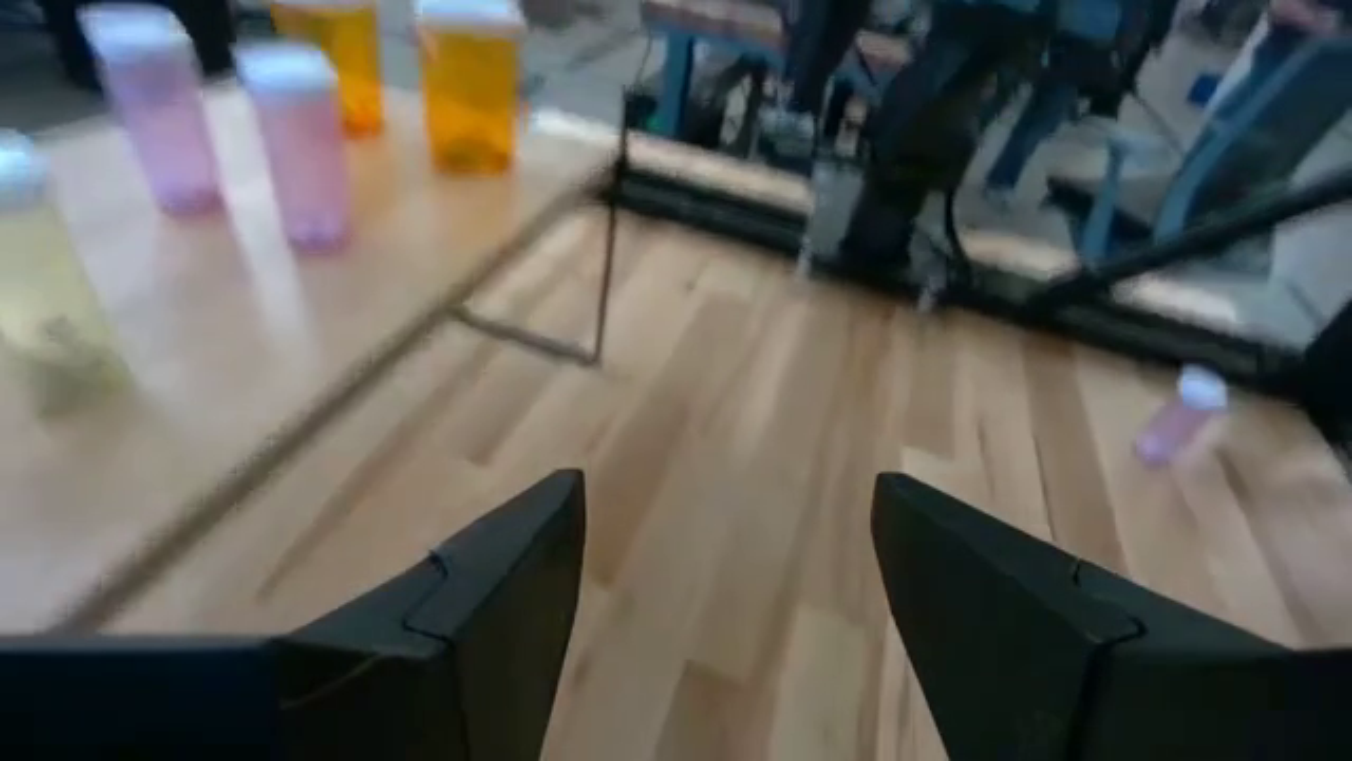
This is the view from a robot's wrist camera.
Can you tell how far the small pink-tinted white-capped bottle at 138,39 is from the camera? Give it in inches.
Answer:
Approximately 8.8 in.
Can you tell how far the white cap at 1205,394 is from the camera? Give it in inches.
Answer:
Approximately 17.0 in.
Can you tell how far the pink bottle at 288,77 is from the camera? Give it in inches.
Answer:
Approximately 8.7 in.
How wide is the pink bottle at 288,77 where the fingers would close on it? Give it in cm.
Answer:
Looks like 2.6 cm.
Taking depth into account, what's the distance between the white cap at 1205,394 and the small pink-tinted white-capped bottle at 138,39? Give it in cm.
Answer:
Approximately 56.7 cm.
